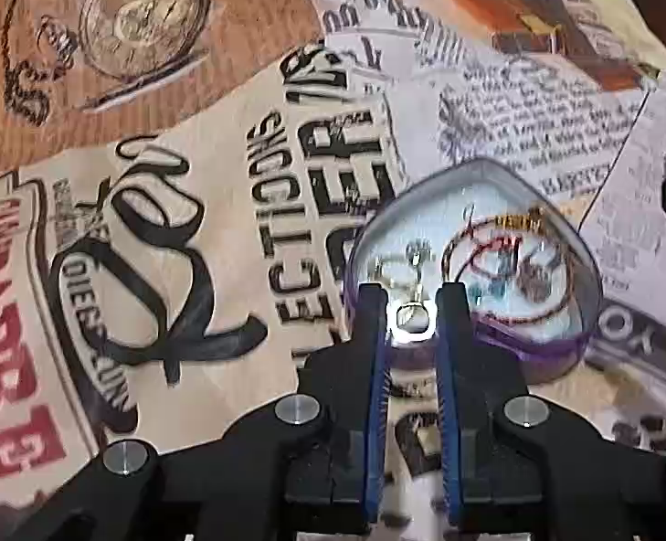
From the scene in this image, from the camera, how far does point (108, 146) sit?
408mm

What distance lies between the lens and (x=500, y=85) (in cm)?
31.7

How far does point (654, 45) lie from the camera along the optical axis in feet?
1.772

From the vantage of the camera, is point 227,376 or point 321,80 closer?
point 227,376

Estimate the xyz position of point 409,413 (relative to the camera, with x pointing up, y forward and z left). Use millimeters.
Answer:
(-55, 207, -27)

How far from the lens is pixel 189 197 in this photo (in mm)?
300

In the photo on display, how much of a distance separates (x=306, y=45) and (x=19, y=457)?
0.337 metres

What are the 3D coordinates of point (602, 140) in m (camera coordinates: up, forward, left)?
(0.072, 0.292, -0.155)

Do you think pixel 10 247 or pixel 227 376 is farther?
pixel 10 247

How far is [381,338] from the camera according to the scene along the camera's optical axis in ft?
0.346

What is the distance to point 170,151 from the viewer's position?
325mm

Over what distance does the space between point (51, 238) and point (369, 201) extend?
0.544ft

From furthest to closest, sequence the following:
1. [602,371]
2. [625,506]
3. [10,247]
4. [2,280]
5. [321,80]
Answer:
1. [321,80]
2. [10,247]
3. [2,280]
4. [602,371]
5. [625,506]

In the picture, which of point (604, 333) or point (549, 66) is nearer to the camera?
point (604, 333)

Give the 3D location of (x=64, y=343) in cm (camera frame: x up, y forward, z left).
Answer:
(-3.7, 23.4, 12.2)

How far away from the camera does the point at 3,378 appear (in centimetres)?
21.5

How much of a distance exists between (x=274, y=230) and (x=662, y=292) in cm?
18.2

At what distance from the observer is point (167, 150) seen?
0.326 meters

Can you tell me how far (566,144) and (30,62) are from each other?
0.448 meters

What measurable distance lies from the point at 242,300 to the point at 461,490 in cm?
17.4

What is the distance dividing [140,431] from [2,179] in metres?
0.294

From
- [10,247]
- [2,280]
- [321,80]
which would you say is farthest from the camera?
[321,80]

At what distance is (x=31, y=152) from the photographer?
0.414m
